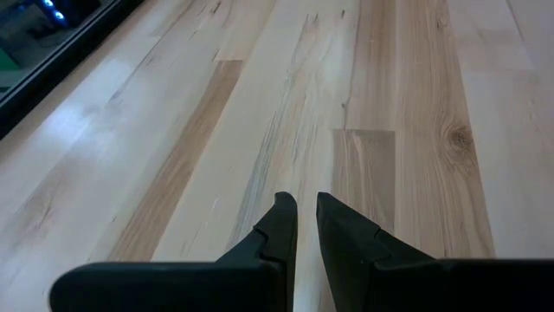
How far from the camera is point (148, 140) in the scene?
0.224 m

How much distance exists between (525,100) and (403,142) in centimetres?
7.9

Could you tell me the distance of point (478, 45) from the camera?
0.206m

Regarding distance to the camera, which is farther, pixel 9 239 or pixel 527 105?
pixel 9 239

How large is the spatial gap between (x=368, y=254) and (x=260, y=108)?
0.170 meters

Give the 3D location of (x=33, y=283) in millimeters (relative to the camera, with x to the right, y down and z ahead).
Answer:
(-151, 77, 170)

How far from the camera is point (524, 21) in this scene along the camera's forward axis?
21.0 cm

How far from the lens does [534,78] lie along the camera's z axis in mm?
177

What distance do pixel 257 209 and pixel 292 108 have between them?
3.26 inches

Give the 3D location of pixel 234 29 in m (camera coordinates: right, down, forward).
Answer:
(-0.049, -0.138, 0.299)

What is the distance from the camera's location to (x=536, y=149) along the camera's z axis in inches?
5.91

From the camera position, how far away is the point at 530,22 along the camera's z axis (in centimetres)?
20.7

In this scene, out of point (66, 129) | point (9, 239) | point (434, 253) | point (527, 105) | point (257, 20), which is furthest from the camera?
point (257, 20)

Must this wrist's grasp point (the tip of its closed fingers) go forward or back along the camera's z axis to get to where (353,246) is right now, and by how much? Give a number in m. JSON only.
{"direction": "back", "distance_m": 0.043}

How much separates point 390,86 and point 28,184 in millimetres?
295

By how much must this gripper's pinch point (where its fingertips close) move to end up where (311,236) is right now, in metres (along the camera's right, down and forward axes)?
(0.007, 0.022, 0.040)

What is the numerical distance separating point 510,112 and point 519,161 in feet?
0.120

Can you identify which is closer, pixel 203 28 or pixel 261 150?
pixel 261 150

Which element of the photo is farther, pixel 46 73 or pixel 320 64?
pixel 46 73

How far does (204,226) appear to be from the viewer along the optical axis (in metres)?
0.167

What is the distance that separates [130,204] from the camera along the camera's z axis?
0.622ft

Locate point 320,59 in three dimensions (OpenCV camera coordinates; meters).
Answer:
(0.035, -0.084, 0.237)

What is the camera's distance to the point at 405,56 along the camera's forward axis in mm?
215

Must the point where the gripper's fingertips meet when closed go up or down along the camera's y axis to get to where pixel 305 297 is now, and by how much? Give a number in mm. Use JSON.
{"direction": "down", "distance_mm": 47}

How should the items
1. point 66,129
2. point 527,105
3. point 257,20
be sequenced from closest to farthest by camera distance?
point 527,105
point 66,129
point 257,20

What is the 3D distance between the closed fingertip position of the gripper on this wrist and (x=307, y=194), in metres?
0.056
